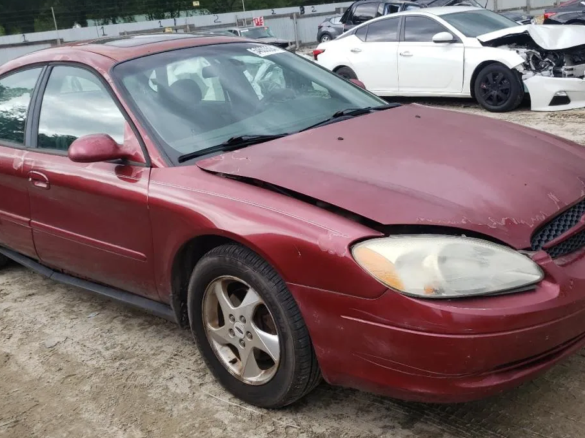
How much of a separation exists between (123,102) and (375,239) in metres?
1.55

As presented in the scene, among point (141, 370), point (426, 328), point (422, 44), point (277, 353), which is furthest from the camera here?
point (422, 44)

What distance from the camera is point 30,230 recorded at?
383cm

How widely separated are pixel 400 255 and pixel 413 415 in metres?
0.87

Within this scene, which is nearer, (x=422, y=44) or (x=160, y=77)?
(x=160, y=77)

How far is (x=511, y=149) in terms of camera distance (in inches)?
116

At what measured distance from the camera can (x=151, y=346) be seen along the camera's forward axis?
358 centimetres

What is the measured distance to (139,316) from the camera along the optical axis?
396 centimetres

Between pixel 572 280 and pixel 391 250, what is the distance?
2.17 ft

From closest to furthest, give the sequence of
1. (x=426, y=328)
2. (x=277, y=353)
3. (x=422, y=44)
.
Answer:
(x=426, y=328), (x=277, y=353), (x=422, y=44)

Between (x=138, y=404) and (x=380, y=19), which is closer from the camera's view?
(x=138, y=404)

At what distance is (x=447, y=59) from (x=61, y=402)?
312 inches

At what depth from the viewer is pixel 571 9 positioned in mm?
16281

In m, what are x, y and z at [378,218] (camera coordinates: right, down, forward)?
(0.30, 0.00, 2.36)

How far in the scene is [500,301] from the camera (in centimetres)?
224

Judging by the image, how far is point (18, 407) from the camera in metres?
3.09

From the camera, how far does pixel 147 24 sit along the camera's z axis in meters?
34.5

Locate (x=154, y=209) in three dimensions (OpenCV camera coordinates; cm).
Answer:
(-61, -4, 297)

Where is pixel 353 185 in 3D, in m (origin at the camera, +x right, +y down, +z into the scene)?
(0.23, -0.13, 2.55)

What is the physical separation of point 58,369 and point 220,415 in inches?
41.1

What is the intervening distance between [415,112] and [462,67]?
6.29 meters

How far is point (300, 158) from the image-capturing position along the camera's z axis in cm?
281

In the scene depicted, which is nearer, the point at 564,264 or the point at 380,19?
the point at 564,264
